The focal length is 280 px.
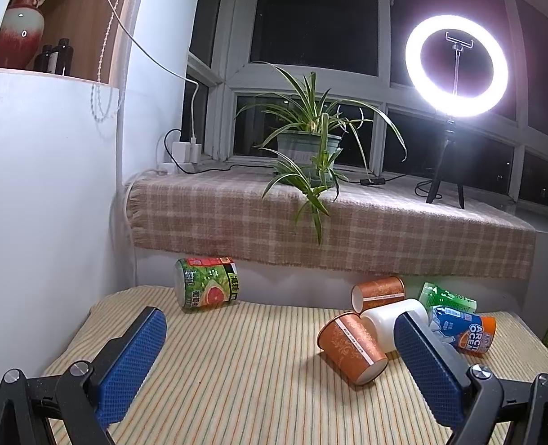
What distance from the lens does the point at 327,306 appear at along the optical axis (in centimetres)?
52.5

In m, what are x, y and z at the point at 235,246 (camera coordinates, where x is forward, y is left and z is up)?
(0.507, 0.071, -0.043)

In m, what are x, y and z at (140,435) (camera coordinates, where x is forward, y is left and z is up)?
(0.195, 0.139, -0.217)

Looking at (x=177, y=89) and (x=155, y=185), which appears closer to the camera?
(x=155, y=185)

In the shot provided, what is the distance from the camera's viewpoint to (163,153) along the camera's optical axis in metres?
0.667

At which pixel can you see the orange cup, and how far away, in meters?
(352, 348), 0.302 meters

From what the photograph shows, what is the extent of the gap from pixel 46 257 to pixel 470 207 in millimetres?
875

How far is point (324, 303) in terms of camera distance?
524 millimetres

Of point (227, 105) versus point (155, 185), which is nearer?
point (155, 185)

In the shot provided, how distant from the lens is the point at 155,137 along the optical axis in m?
0.614

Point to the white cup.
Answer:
(391, 317)

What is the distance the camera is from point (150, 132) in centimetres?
58.7

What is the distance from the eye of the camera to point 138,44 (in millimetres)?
443

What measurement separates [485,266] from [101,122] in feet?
2.727

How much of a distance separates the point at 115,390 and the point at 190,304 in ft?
1.232

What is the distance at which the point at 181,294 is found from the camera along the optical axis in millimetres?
426

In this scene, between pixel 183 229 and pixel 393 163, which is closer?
pixel 183 229

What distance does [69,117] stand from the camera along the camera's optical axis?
12.99 inches

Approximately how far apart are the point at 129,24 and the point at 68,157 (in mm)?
310
